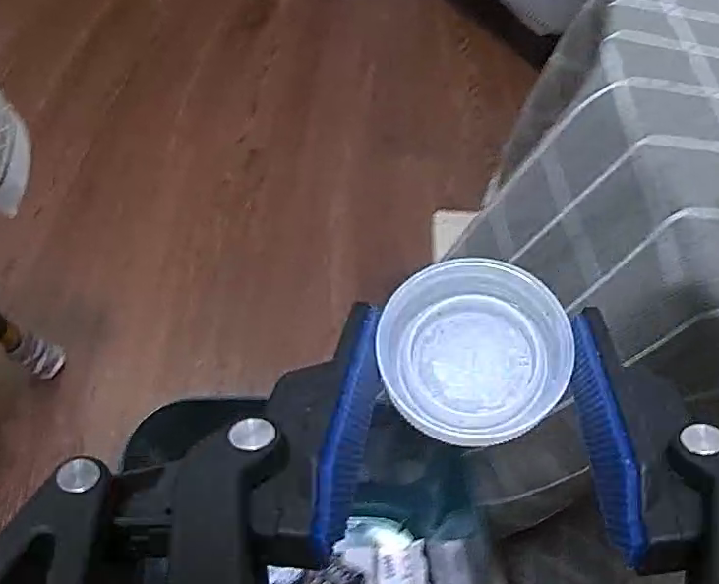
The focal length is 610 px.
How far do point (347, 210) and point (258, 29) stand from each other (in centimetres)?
51.5

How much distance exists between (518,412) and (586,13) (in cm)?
27.0

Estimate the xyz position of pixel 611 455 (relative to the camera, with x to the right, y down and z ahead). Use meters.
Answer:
(0.036, 0.026, 0.082)

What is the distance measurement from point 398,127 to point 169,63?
0.47m

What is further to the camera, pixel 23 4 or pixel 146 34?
pixel 23 4

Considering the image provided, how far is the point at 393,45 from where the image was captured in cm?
107.5

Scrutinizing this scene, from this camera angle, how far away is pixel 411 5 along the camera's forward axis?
3.808 feet

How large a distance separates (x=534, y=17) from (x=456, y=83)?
0.18m

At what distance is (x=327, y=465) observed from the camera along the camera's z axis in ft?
0.27

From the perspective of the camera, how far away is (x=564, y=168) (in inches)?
8.57

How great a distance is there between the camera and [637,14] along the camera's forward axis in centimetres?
22.6

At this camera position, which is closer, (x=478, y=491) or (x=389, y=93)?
(x=478, y=491)

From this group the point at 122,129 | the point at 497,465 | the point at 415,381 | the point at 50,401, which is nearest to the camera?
the point at 415,381

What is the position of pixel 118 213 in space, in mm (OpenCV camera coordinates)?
(-365, -101, 856)

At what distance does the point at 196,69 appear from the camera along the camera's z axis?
1.04 meters

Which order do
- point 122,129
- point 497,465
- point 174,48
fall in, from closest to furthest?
point 497,465
point 122,129
point 174,48

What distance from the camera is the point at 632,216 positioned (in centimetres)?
18.0

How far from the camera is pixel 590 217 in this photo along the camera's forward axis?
0.20 m

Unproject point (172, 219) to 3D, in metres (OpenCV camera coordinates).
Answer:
(-0.274, -0.095, 0.849)

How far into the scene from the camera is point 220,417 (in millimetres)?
406

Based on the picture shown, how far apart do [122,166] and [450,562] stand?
2.433ft

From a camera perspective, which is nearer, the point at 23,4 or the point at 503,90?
the point at 503,90

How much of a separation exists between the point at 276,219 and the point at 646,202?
70.9 centimetres
